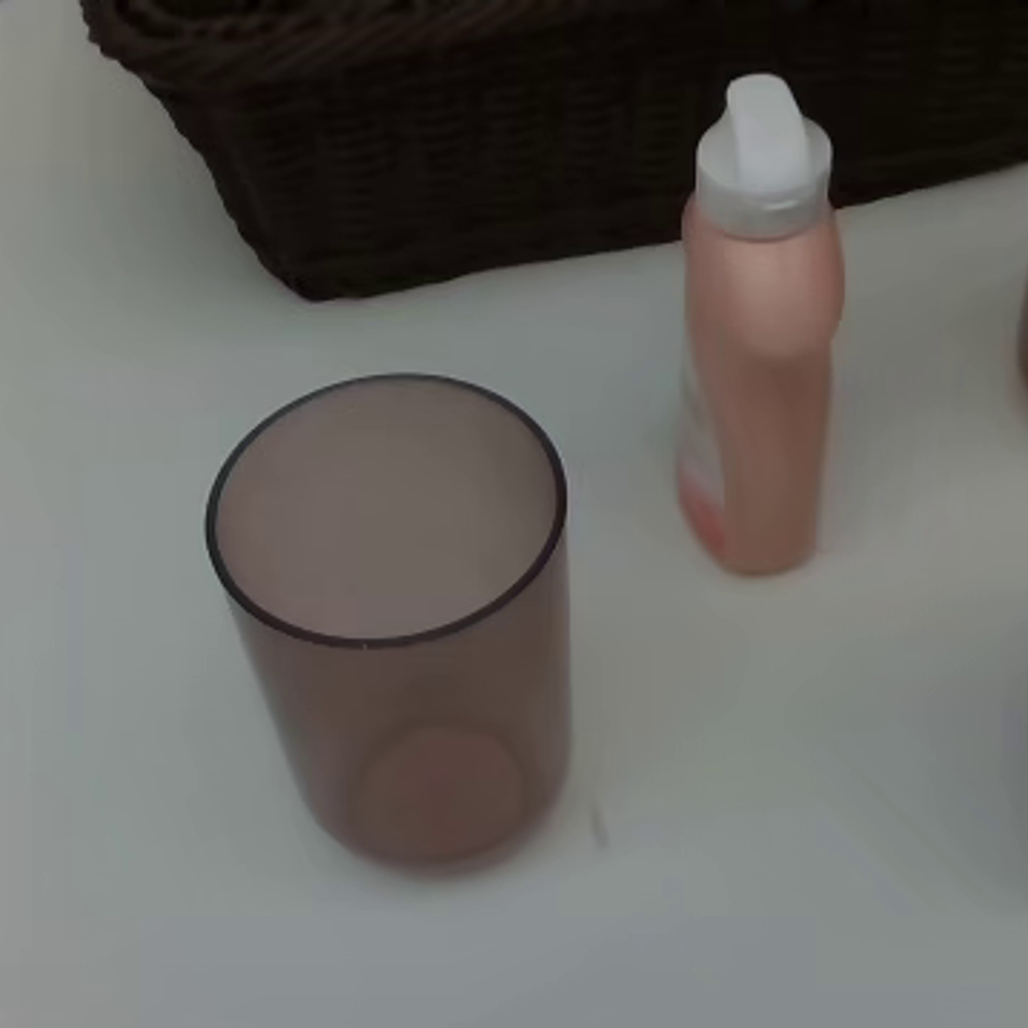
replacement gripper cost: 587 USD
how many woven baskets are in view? Just one
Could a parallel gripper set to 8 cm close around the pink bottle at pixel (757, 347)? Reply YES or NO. YES
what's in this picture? A see-through brownish cup and a pinkish bottle with a white cap stand on a pale surface in front of a dark woven basket.
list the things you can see A dark woven basket, a translucent brownish cup, and a pinkish bottle with a white cap.
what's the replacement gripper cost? The replacement gripper costs 587 USD.
